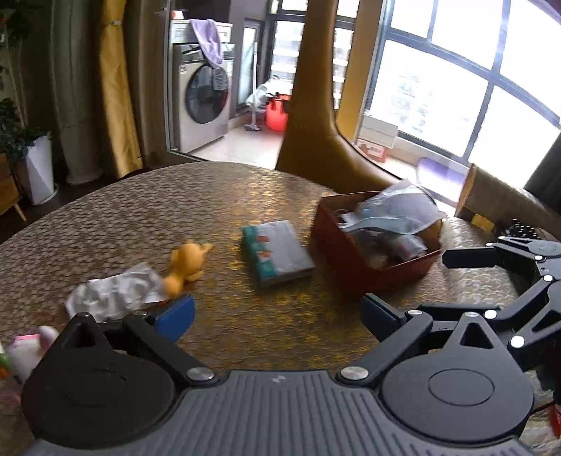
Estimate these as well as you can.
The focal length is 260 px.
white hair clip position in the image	Not found.
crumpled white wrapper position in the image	x=112, y=291
